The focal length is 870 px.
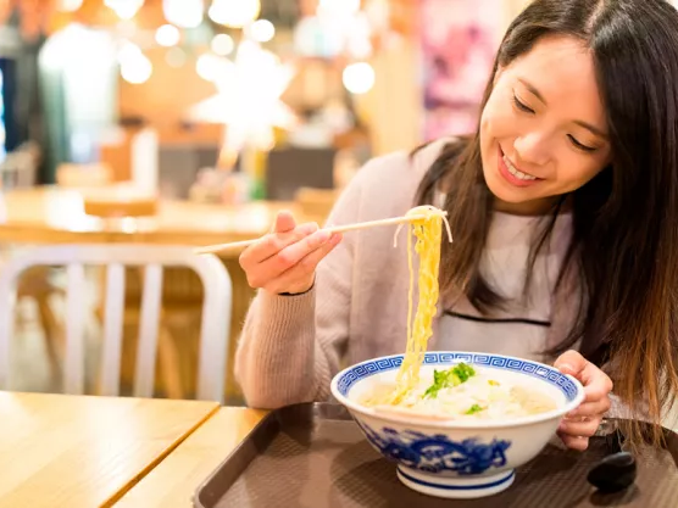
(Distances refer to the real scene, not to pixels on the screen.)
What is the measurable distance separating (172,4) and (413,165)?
413cm

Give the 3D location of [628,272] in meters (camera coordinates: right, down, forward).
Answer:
(0.48, 0.03, 1.41)

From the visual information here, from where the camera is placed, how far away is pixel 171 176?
16.0 ft

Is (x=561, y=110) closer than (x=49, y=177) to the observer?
Yes

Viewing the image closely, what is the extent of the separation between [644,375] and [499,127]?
17.3 inches

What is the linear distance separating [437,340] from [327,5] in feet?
15.9

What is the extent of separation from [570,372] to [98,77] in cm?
1093

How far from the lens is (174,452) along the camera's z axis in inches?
46.5

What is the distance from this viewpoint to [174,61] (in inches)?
415

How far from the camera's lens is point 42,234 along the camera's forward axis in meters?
3.63

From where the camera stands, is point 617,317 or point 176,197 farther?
point 176,197

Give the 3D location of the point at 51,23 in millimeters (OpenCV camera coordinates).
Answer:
(-1804, -1449, 5534)

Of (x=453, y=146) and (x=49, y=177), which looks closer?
(x=453, y=146)

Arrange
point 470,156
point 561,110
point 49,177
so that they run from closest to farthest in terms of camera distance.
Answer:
point 561,110 < point 470,156 < point 49,177

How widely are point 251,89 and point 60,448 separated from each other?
13.4 feet

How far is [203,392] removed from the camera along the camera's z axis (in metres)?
1.74

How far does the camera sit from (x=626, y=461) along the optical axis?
103cm

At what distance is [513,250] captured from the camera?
1575 millimetres

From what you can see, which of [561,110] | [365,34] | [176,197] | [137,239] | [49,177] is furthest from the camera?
[49,177]

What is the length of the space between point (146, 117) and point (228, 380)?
742 cm

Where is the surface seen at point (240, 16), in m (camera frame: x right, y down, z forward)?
(-0.56, -1.37, 5.02)

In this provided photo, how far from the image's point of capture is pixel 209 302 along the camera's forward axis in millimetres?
1731

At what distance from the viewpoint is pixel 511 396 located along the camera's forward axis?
3.58 feet
